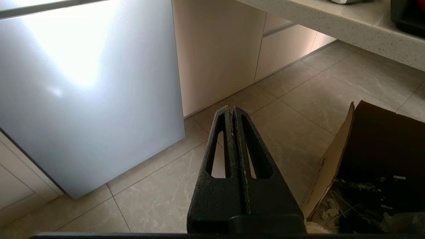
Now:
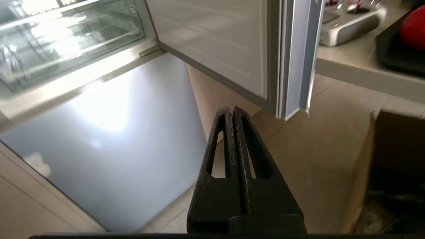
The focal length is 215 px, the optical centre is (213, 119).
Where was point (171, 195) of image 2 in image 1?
[136, 159]
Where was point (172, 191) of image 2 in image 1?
[138, 154]
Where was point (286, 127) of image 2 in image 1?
[265, 110]
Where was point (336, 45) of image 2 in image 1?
[346, 3]
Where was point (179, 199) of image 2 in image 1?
[145, 164]
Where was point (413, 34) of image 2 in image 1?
out of view
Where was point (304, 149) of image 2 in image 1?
[279, 133]
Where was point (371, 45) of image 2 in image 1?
[383, 8]
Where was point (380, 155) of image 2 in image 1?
[349, 146]
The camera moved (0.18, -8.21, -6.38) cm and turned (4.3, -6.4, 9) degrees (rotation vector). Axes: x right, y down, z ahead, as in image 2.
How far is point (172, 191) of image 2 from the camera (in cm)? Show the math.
Match in image 1: (138, 154)
Lens distortion: small
Corrected for the turn = (138, 154) rotated by (-4.3, 6.4, -9) degrees = (170, 179)
Shift in y = 179 - 191 = -12 px
Pixels from centre = 179 - 119 = 60 px
Depth = (focal length · move down - pixels from centre · move ahead) / shift = (215 · (-8.21) - 60 · (-6.38)) / (-12) = (-1765.15 - (-382.8)) / (-12) = -1382.35 / (-12) = 115.2 cm
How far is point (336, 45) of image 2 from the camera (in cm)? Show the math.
Match in image 1: (346, 3)
Lens distortion: small
Corrected for the turn = (346, 3) rotated by (-4.3, 6.4, -9) degrees = (355, -6)
Shift in y = -6 - 45 = -51 px
Pixels from centre = -6 - 119 = -125 px
Depth = (focal length · move down - pixels from centre · move ahead) / shift = (215 · (-8.21) - (-125) · (-6.38)) / (-51) = (-1765.15 - 797.5) / (-51) = -2562.65 / (-51) = 50.2 cm
